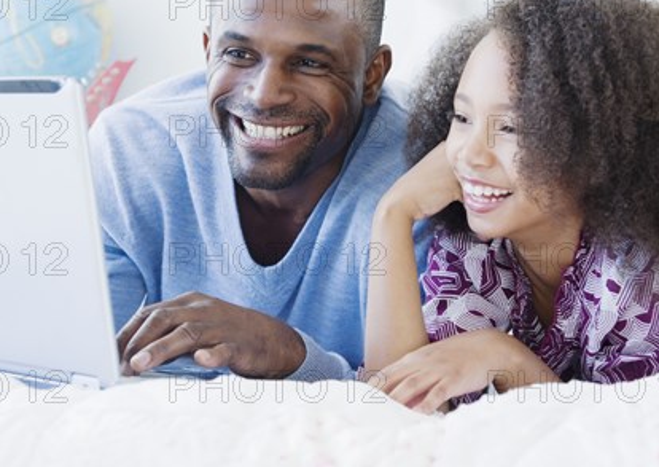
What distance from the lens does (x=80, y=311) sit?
0.93 meters

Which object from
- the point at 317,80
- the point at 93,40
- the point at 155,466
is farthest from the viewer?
the point at 93,40

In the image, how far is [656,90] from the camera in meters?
1.12

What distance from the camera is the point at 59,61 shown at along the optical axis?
2.56 metres

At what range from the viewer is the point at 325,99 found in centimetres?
137

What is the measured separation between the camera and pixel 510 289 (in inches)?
50.4

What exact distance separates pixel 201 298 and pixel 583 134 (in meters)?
0.38

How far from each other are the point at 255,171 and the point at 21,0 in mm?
1299

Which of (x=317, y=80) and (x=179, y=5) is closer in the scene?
(x=317, y=80)

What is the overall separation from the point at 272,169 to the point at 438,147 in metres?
0.22

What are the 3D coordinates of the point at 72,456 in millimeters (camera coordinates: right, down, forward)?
(-163, 141, 778)

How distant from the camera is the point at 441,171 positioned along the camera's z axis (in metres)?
1.24

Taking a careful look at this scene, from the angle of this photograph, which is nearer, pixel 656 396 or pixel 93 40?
pixel 656 396

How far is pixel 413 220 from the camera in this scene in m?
1.26

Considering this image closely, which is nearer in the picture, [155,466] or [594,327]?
[155,466]

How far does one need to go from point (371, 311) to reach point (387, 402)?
1.08ft

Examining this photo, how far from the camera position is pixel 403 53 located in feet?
8.40

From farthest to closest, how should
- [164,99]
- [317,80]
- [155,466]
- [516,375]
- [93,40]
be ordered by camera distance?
[93,40] > [164,99] > [317,80] > [516,375] > [155,466]

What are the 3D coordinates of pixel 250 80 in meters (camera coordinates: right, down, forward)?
(-0.09, -0.17, 1.37)

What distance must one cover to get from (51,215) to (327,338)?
0.59 metres

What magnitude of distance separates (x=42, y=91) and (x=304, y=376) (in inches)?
16.2

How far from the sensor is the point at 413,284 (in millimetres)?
1208

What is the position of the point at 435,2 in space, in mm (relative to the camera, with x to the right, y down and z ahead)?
(215, -469, 2470)
